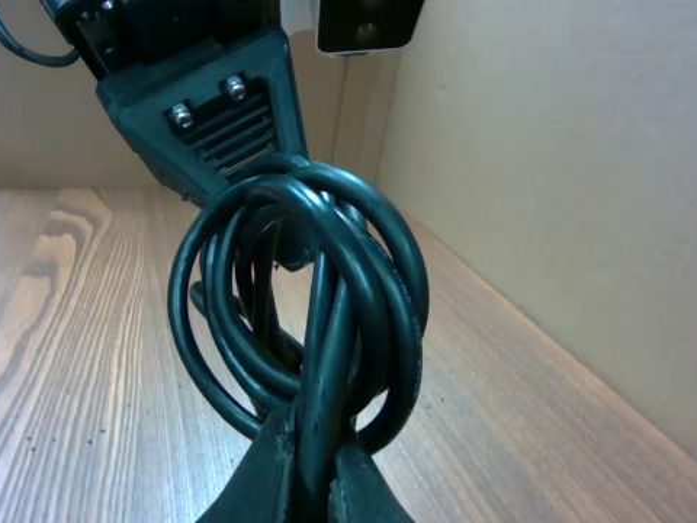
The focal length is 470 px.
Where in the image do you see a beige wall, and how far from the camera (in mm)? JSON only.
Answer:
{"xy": [581, 173], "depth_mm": 581}

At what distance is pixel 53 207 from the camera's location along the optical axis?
2.510 ft

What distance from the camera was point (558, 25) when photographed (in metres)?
0.60

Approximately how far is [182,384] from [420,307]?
0.42m

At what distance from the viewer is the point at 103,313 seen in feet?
1.75

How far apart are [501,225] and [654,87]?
261mm

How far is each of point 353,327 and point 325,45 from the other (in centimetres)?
15.6

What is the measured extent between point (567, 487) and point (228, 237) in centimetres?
43.0

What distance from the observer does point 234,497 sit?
0.06 m

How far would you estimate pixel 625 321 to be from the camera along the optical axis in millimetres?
541

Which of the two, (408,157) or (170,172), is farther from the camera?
(408,157)

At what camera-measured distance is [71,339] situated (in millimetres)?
487

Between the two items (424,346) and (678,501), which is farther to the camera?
(424,346)

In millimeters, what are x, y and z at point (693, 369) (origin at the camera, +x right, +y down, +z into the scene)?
(332, 105, 477)

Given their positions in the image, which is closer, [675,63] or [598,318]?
[675,63]

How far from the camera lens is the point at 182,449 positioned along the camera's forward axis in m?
0.39

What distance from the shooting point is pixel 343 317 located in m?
0.08

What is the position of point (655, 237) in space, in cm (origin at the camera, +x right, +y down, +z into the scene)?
(31.4, -2.5, 50.4)
